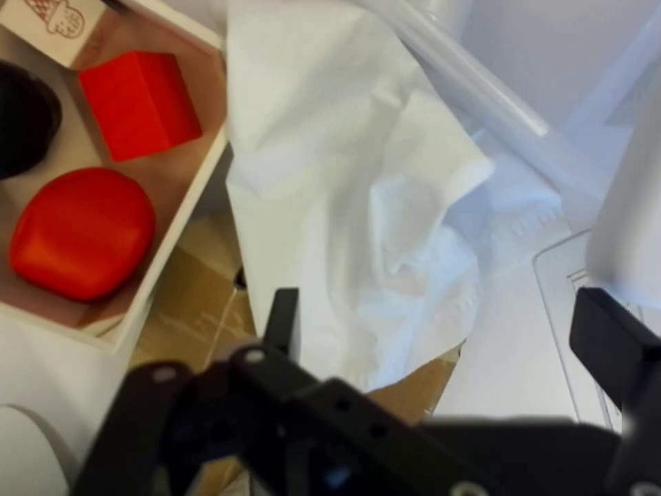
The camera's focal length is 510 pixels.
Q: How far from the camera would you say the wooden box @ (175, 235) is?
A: Around 0.206 m.
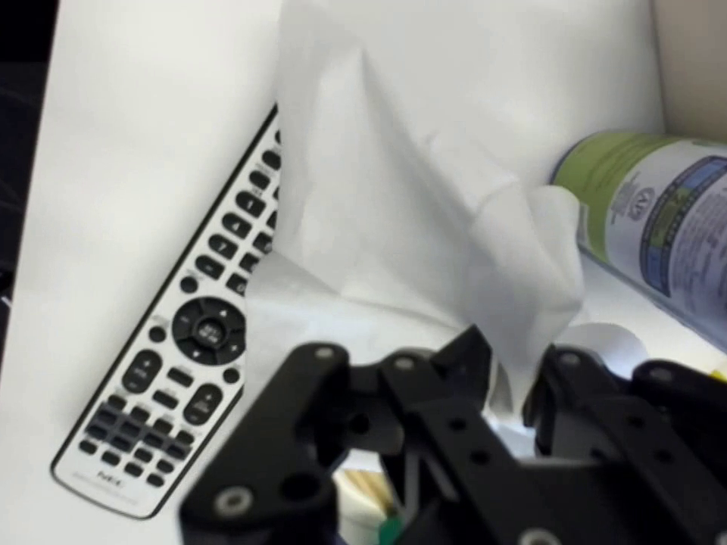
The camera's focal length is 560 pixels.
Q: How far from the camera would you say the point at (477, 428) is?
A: Around 0.093 m.
